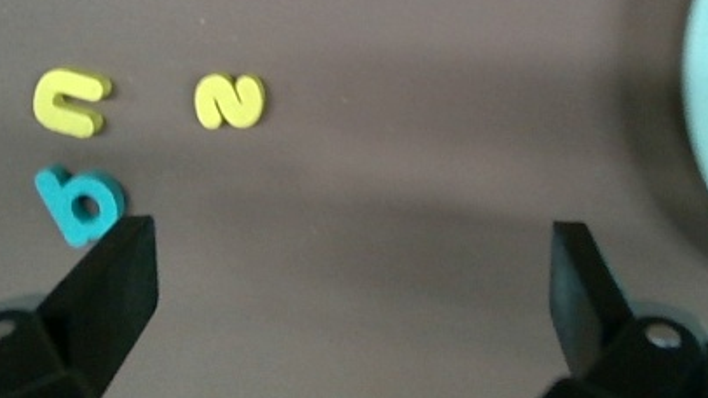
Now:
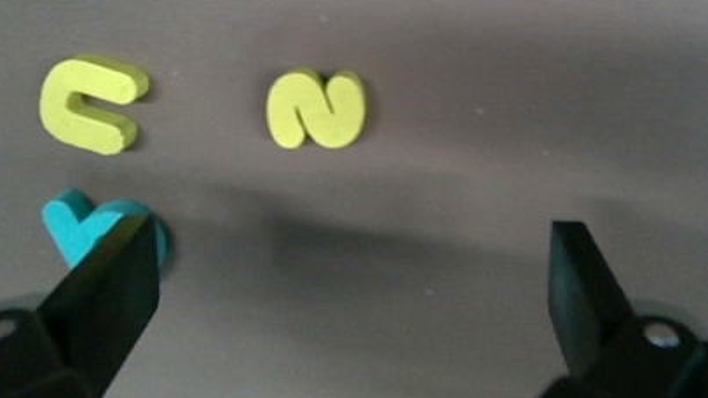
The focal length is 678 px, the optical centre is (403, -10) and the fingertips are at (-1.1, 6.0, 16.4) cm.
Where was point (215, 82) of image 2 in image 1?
[158, 84]
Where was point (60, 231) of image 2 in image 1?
[47, 194]
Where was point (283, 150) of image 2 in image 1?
[207, 130]
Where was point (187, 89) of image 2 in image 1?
[138, 89]
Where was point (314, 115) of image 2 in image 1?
[227, 105]
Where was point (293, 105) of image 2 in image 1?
[213, 98]
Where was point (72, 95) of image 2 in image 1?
[56, 95]
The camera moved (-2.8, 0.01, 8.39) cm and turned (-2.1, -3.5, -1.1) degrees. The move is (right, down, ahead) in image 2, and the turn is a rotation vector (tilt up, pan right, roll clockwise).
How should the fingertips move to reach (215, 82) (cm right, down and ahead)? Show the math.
Match in image 1: (158, 84)
Lens distortion: small
Without the rotation = (158, 84) rotated by (2.1, 3.5, 1.1) degrees = (203, 53)
Parallax in y = 53 - 82 = -29 px
Pixels from centre = 53 - (-10) = 63 px
Depth = (focal length * move down - pixels from centre * move ahead) / parallax = (678 * 0.01 - 63 * 8.39) / (-29) = (6.78 - 528.57) / (-29) = -521.79 / (-29) = 18.0 cm
Right of the camera = (x - centre x) * depth / focal length = (215 - 403) * 18.0 / 678 = -5.0 cm
Down from the camera = (y - centre y) * depth / focal length = (82 - (-10)) * 18.0 / 678 = 2.4 cm
From the fingertips = (right, down, depth) - fingertips = (-5.0, 2.4, 18.0) - (-1.1, 6.0, 16.4) = (-3.9, -3.6, 1.6) cm
Is that point where the fingertips would close? no
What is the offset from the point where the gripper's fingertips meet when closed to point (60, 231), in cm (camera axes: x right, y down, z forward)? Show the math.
Match in image 1: (47, 194)
Lens distortion: small
Without the rotation = (47, 194) rotated by (2.1, 3.5, 1.1) degrees = (98, 155)
Parallax in y = 155 - 231 = -76 px
Pixels from centre = 155 - (-10) = 165 px
Depth = (focal length * move down - pixels from centre * move ahead) / parallax = (678 * 0.01 - 165 * 8.39) / (-76) = (6.78 - 1384.35) / (-76) = -1377.57 / (-76) = 18.1 cm
Right of the camera = (x - centre x) * depth / focal length = (60 - 403) * 18.1 / 678 = -9.2 cm
Down from the camera = (y - centre y) * depth / focal length = (231 - (-10)) * 18.1 / 678 = 6.4 cm
From the fingertips = (right, down, depth) - fingertips = (-9.2, 6.4, 18.1) - (-1.1, 6.0, 16.4) = (-8.1, 0.4, 1.7) cm
Is that point where the fingertips would close? no
